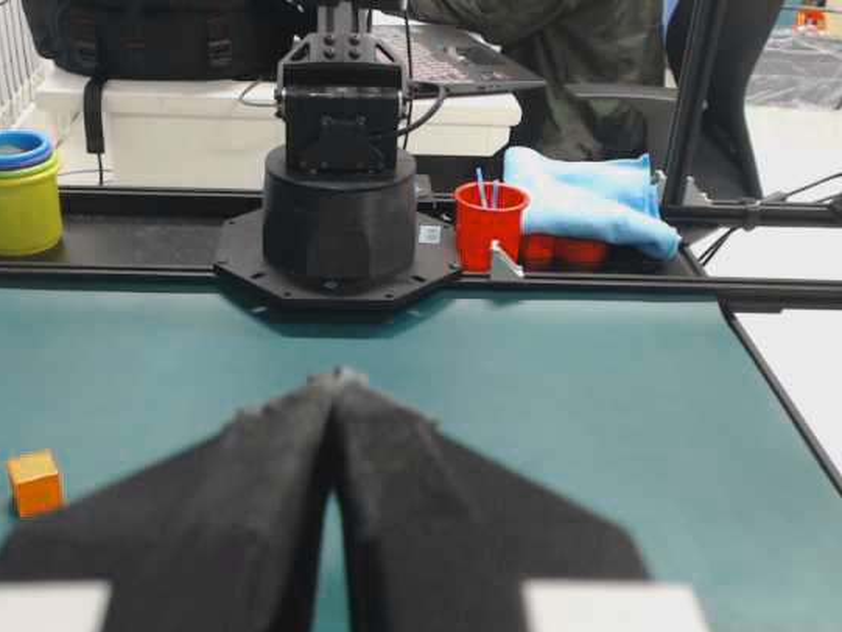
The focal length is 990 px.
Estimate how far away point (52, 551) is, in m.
0.068
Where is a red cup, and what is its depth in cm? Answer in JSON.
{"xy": [487, 224], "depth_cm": 80.2}
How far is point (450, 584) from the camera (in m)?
0.064
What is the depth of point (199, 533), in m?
0.070
